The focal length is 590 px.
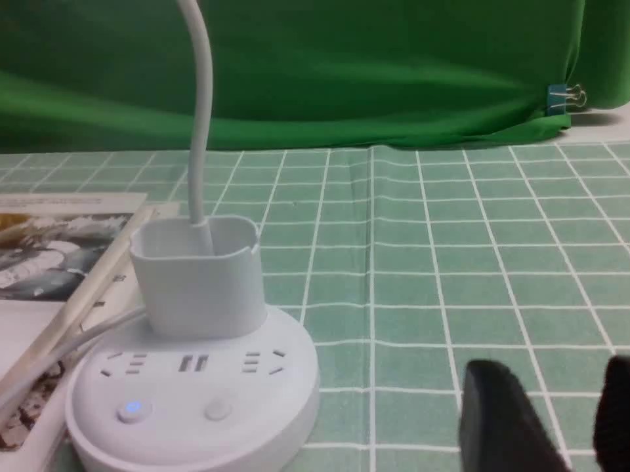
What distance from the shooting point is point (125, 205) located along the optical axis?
0.496 metres

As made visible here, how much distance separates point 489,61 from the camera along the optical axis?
22.69 inches

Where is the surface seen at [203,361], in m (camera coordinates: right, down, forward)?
(-0.062, 0.069, 0.330)

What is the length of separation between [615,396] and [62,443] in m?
0.299

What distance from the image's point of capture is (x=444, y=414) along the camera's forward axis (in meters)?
0.329

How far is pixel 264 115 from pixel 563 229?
32.6cm

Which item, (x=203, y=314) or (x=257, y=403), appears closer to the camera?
(x=257, y=403)

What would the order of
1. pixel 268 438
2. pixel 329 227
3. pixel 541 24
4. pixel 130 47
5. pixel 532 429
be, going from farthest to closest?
pixel 130 47
pixel 541 24
pixel 329 227
pixel 268 438
pixel 532 429

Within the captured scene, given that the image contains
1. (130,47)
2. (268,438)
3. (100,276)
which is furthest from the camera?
(130,47)

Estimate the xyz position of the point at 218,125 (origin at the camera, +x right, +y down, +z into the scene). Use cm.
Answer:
(-10.2, -11.7, 63.6)

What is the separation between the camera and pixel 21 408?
336 millimetres

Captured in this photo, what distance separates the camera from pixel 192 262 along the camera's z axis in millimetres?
321

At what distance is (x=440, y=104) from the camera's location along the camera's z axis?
1.978ft

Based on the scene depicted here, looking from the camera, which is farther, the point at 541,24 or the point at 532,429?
the point at 541,24

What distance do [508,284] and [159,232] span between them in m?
0.240

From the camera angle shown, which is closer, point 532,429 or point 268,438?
point 532,429

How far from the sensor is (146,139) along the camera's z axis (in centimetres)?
64.1

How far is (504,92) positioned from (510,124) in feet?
0.107

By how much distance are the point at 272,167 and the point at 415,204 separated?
0.158 m

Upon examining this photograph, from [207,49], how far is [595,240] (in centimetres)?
32.2

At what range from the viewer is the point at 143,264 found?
1.061ft

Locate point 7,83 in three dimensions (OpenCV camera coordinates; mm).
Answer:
(-319, -158, 636)

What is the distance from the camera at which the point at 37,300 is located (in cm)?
38.2
